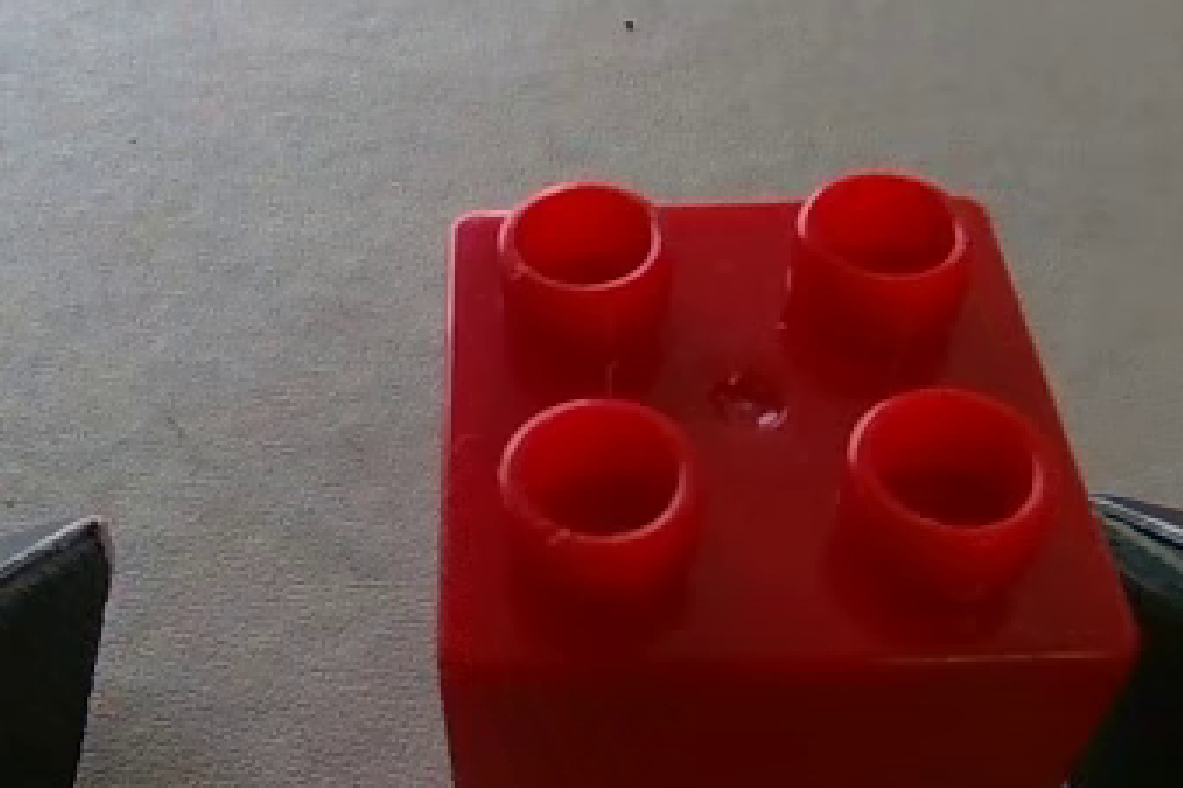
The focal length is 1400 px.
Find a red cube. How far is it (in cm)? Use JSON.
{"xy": [789, 632], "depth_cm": 6.5}
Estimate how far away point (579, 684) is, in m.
0.066
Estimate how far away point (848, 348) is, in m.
0.076
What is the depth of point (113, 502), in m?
0.113
